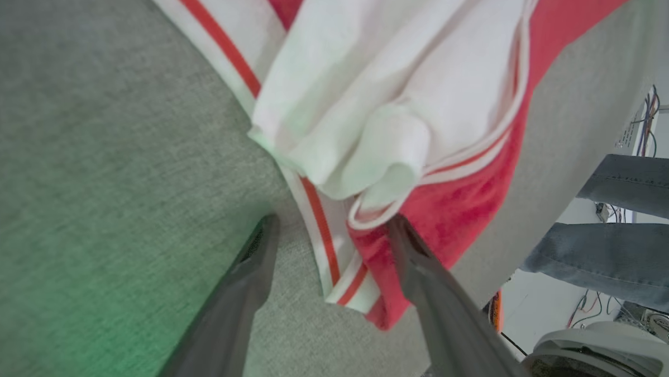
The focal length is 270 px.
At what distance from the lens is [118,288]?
8.4cm

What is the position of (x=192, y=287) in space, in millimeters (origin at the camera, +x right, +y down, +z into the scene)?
(-47, 33, 93)

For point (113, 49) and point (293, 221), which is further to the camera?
point (293, 221)

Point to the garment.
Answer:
(336, 250)

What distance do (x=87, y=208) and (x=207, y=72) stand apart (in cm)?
5.1

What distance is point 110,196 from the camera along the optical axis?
0.254 ft

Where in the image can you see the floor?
(549, 306)

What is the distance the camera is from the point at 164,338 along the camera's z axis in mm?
94

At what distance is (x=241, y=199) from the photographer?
9.3cm

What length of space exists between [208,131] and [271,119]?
0.019m

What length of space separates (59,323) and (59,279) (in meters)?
0.015

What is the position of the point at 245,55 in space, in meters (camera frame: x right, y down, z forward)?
(-0.027, -0.041, 0.084)

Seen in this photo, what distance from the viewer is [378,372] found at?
155 mm

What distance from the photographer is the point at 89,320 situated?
8.3cm

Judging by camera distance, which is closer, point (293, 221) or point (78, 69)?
point (78, 69)

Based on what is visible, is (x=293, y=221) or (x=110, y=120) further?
(x=293, y=221)

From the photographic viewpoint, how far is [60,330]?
3.16 inches

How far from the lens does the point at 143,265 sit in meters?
0.085

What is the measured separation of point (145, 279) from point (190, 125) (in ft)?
0.165
